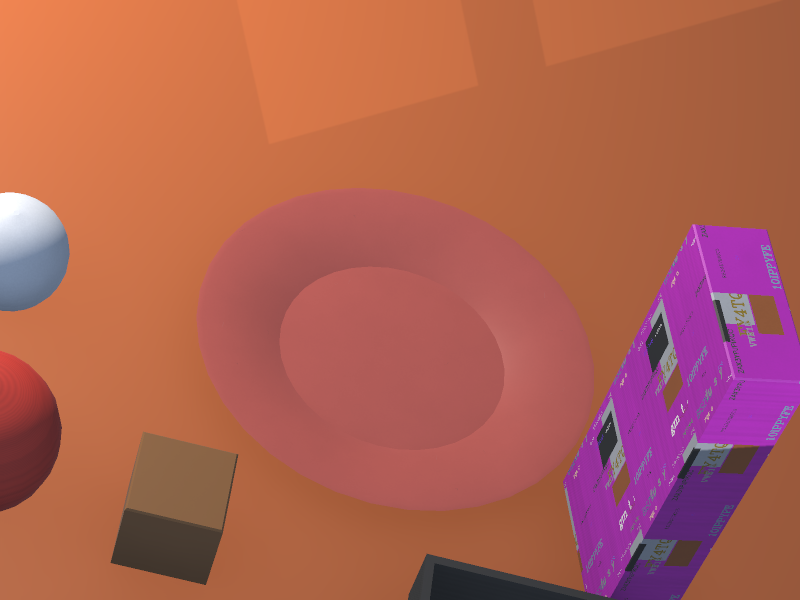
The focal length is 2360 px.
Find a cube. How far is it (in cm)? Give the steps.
Position in the image: (175, 508)
Edge pixels: (160, 574), (191, 443)
Apparent size = sqrt((191 - 160)^2 + (574 - 443)^2) = 135 px
True size ≈ 6.1 cm
Depth = focal length * true size / apparent size = 2360 * 6.1 / 135 = 106.6 cm
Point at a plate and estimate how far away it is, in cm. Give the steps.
Position in the image: (395, 349)
Edge pixels: (202, 285), (588, 413)
Apparent size = sqrt((588 - 202)^2 + (413 - 285)^2) = 407 px
True size ≈ 20.0 cm
Depth = focal length * true size / apparent size = 2360 * 20.0 / 407 = 116.0 cm
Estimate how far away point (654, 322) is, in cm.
104.5
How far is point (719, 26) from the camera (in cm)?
140.1
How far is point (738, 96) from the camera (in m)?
1.365
